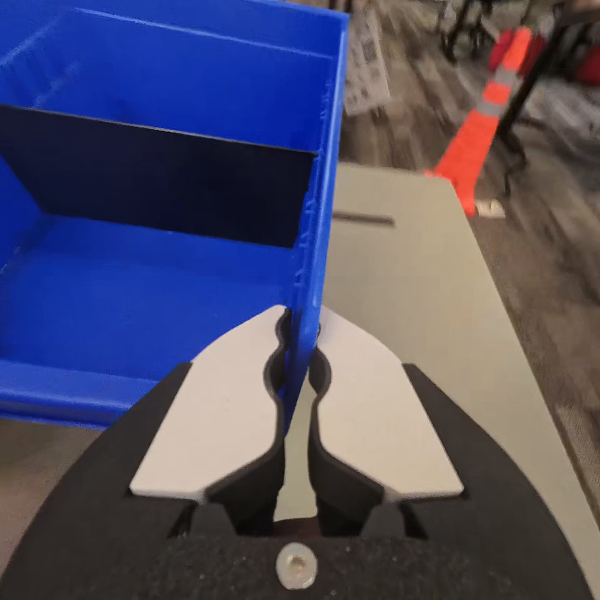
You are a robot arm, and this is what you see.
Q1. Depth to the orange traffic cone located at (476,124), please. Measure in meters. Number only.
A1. 1.66

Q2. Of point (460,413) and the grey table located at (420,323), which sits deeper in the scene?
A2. grey table located at (420,323)

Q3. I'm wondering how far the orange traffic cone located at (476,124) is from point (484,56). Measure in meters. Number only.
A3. 3.13

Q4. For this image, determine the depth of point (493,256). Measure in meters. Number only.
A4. 1.63

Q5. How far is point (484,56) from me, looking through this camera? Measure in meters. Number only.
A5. 3.93

